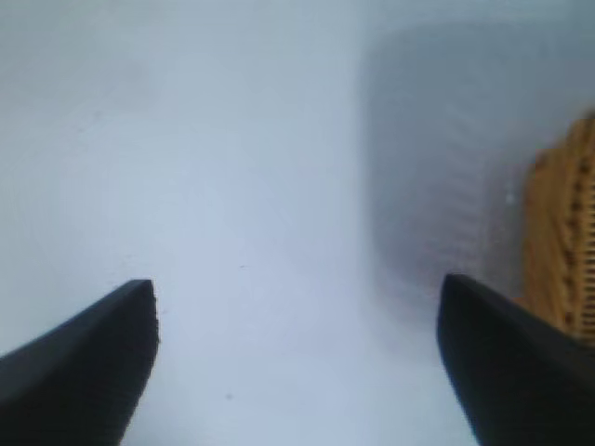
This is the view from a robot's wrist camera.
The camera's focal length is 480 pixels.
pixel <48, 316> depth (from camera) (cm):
28
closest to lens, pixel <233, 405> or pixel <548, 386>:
pixel <548, 386>
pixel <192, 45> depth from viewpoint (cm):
25
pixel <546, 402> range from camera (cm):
8
